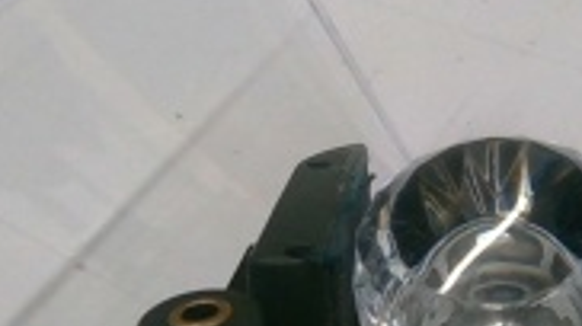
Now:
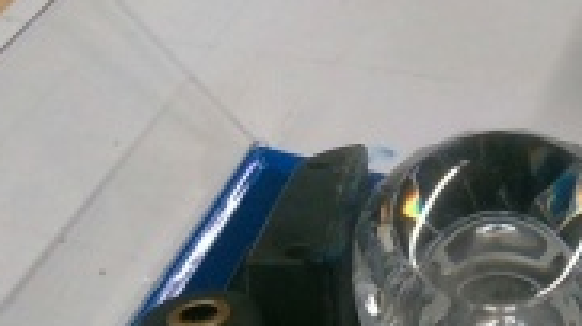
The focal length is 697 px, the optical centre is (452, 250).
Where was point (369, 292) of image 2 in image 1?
moved
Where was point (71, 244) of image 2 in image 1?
[105, 266]
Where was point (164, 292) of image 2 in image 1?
out of view
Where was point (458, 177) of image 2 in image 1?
moved
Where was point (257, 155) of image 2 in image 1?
hidden
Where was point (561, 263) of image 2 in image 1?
moved
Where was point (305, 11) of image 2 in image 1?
out of view
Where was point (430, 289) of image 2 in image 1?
moved
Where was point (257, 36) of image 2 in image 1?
out of view
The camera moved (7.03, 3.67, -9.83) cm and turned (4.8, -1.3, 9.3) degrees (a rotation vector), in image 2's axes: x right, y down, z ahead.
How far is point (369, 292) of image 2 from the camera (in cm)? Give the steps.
Same point in image 1: it moved, so can't triangulate
Estimated depth ≈ 8.8 cm
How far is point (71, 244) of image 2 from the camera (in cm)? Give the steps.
Same point in image 1: (105, 266)
Lens distortion: small
With the camera's turn undone = (105, 266) rotated by (-4.8, 1.3, -9.3) degrees = (133, 379)
Parallax in y = 379 - 244 = 135 px
Pixels from centre = 379 - 250 = 129 px
Depth = (focal length × move down - pixels from centre × move ahead) / parallax = (697 × 3.67 - 129 × (-9.83)) / 135 = (2557.99 - (-1268.07)) / 135 = 3826.06 / 135 = 28.3 cm
